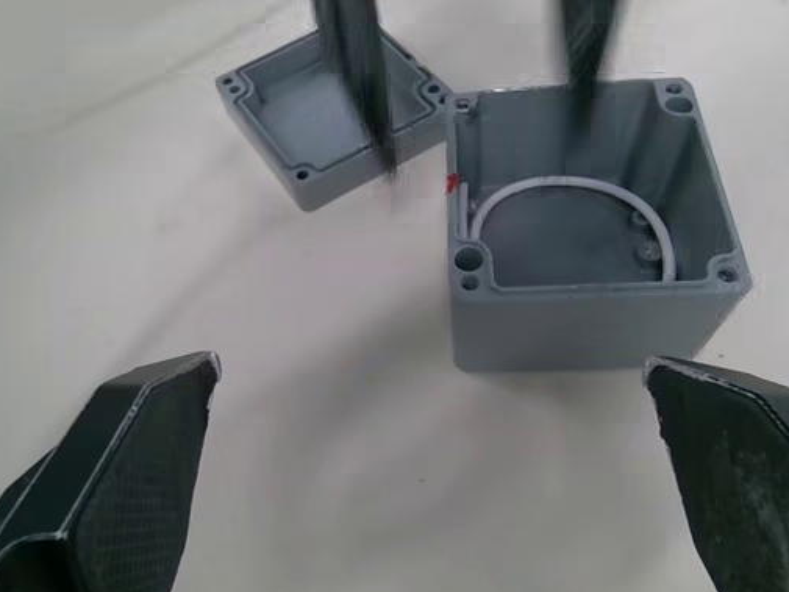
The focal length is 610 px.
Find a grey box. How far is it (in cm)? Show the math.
Location: (558, 289)
Endpoints: (449, 233), (732, 219)
Size in pixels = sqrt((732 - 449)^2 + (233 - 219)^2) = 283 px
Real size ≈ 7.0 cm
Distance from the camera = focal length * real size / size in pixels = 610 * 7.0 / 283 = 15.1 cm
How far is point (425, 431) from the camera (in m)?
0.18
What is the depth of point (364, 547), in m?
0.17
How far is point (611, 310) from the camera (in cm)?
14.5
